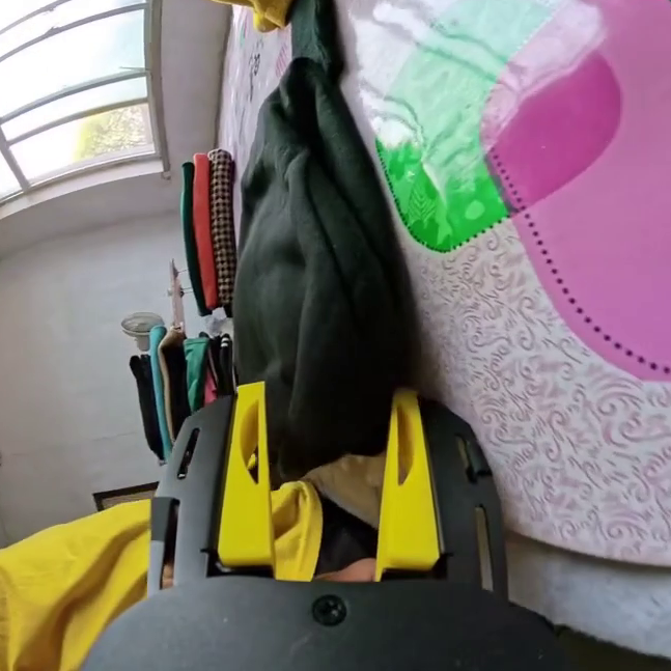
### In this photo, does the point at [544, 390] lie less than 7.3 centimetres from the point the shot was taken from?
no

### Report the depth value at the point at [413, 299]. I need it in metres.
0.17

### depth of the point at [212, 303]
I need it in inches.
41

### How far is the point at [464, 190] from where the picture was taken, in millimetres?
128

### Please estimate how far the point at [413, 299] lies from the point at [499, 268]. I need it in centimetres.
6

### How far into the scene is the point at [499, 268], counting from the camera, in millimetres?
115

